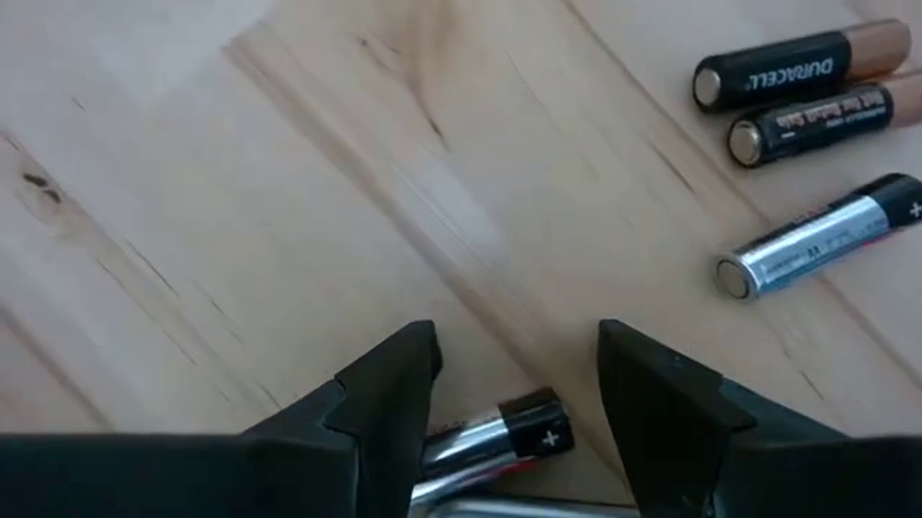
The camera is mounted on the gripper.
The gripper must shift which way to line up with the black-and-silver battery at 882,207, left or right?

right

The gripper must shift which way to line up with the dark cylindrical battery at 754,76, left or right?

right

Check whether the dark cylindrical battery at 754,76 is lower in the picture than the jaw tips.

no

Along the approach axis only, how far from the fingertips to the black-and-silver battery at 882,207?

~0.6 centimeters

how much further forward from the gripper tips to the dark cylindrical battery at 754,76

~1.9 centimeters

